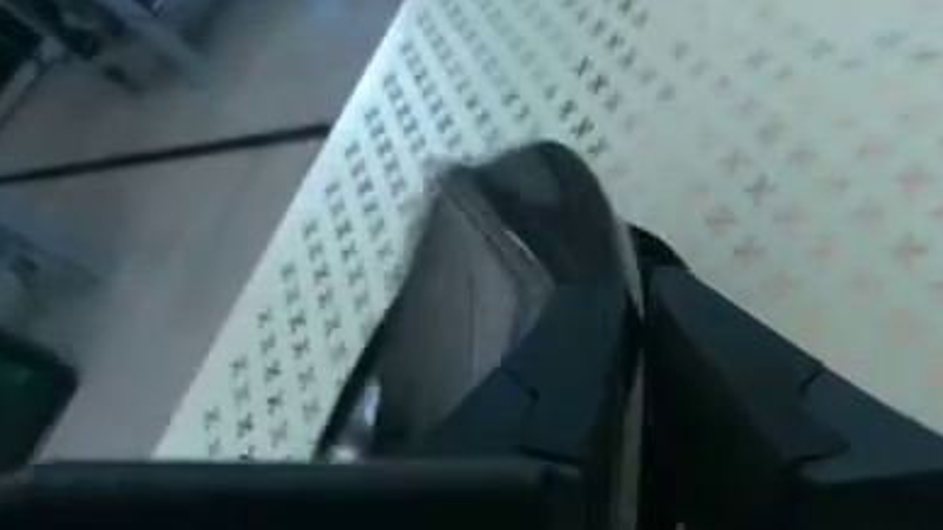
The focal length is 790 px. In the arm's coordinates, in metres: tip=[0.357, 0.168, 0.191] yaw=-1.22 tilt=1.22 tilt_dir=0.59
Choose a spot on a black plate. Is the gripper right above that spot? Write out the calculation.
Black plate: at (506, 246)
Where the gripper would land: (774, 441)
Error right in the image: about -0.018 m
Error up in the image: about 0.015 m
Image right, in the arm's axes = (cos(yaw), sin(yaw)) = (cos(-1.22), sin(-1.22)) = (0.344, -0.939)
Image up, in the arm's axes = (-sin(yaw), cos(yaw)) = (0.939, 0.344)
Move = error right * image right + error up * image up = -0.018 * (0.344, -0.939) + 0.015 * (0.939, 0.344) = (0.008, 0.022) m
Goal = tip + move = (0.357, 0.168) + (0.008, 0.022) = (0.365, 0.190) m
Length of the move = sqrt(0.008^2 + 0.022^2) = 0.023 m
Lined up (within 0.02 m)? 0.023 >= 0.02, so no
